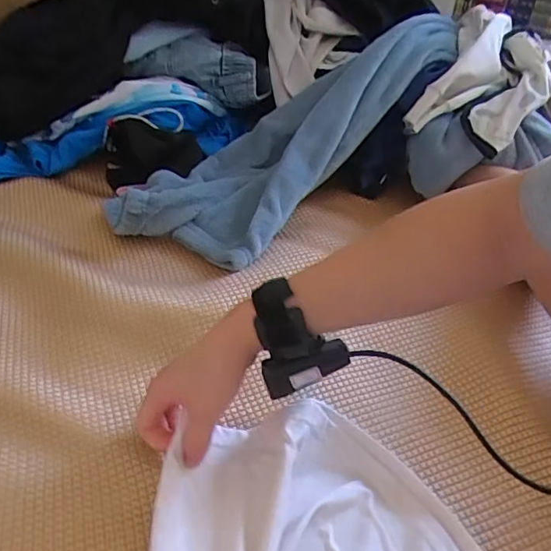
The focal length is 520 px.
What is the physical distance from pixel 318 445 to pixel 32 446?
240mm

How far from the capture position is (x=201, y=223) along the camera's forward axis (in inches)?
25.45

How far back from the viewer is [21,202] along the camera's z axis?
2.256 ft

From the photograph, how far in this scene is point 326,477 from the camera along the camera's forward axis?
1.427 ft

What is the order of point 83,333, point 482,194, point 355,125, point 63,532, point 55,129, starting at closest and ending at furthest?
point 482,194, point 63,532, point 83,333, point 355,125, point 55,129

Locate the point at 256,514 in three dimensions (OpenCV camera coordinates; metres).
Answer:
(-0.014, 0.177, 0.391)

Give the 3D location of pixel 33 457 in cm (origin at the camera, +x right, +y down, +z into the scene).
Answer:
(-20.0, 15.0, 43.8)

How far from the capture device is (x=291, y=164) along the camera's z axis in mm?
667

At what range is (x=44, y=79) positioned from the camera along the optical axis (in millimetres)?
806

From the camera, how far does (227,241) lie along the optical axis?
638 millimetres

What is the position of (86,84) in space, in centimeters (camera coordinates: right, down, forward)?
(-29.0, -29.3, 80.3)

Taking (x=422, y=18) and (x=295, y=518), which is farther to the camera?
(x=422, y=18)

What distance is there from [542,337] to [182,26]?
2.185ft

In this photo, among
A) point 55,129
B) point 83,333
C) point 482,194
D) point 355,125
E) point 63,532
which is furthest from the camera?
point 55,129

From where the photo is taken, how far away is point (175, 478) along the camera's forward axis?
1.282 ft

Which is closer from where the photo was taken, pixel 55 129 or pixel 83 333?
pixel 83 333

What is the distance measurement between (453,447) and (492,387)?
85 mm

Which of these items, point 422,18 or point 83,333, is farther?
point 422,18

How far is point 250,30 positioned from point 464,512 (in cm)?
70.1

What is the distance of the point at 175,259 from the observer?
63.2cm

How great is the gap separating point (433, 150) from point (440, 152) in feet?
0.04

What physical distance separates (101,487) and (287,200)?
0.38 metres

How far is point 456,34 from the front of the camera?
770 mm
